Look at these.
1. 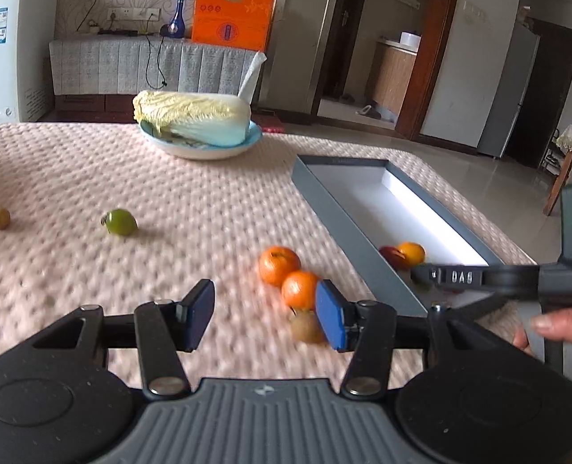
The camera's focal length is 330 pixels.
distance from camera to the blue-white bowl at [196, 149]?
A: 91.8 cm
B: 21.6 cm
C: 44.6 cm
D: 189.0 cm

C: 44.6 cm

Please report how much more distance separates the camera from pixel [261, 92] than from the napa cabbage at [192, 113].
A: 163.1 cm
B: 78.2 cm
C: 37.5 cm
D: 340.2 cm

A: 163.1 cm

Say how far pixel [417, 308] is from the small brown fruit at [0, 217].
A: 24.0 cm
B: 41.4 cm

B: 41.4 cm

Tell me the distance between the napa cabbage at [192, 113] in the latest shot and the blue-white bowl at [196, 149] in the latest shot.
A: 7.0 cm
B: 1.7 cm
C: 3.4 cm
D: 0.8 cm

A: 7.0 cm

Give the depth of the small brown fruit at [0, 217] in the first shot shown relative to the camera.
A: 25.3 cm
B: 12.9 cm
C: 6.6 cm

A: 25.3 cm

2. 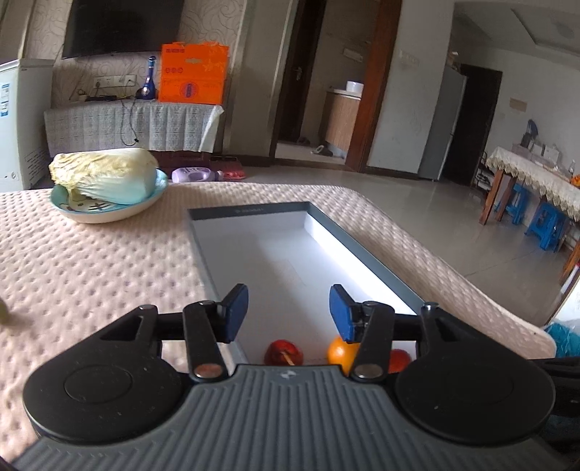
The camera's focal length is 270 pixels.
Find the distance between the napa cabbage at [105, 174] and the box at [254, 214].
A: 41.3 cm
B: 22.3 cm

B: 22.3 cm

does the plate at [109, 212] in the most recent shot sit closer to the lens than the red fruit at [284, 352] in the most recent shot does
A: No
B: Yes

A: No

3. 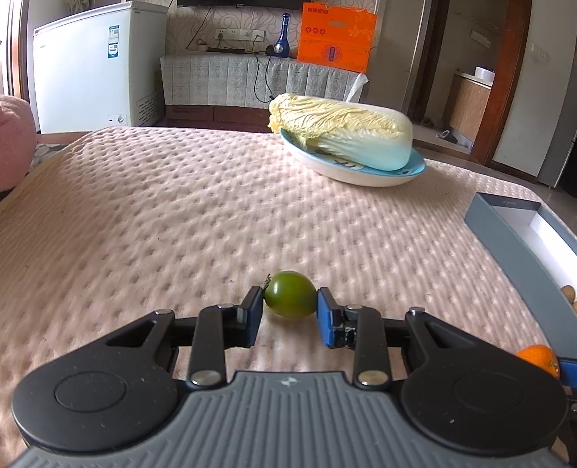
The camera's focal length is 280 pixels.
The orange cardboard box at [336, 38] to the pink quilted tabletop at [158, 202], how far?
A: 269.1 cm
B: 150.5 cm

B: 150.5 cm

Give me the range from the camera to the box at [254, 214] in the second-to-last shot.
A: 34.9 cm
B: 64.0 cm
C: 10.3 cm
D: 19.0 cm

A: 34.9 cm

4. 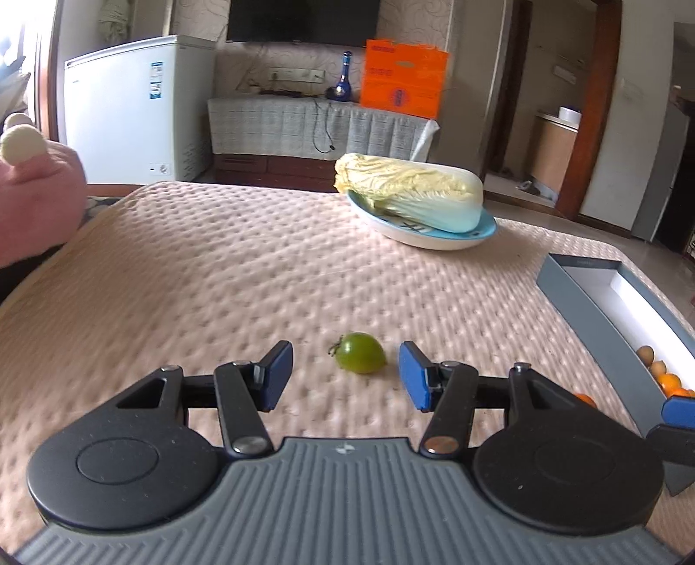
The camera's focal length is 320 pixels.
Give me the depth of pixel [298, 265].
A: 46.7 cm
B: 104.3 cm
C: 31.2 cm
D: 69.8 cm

C: 31.2 cm

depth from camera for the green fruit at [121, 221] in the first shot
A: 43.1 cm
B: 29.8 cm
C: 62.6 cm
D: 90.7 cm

B: 29.8 cm

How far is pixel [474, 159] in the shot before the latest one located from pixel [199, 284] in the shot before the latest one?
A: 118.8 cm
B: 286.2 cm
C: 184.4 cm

B: 286.2 cm

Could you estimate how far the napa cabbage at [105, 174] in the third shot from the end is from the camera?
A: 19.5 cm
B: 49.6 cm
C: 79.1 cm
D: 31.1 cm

D: 31.1 cm

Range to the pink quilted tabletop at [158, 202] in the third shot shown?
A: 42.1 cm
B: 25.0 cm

B: 25.0 cm

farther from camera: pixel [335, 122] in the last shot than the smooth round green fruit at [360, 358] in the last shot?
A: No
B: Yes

B: Yes

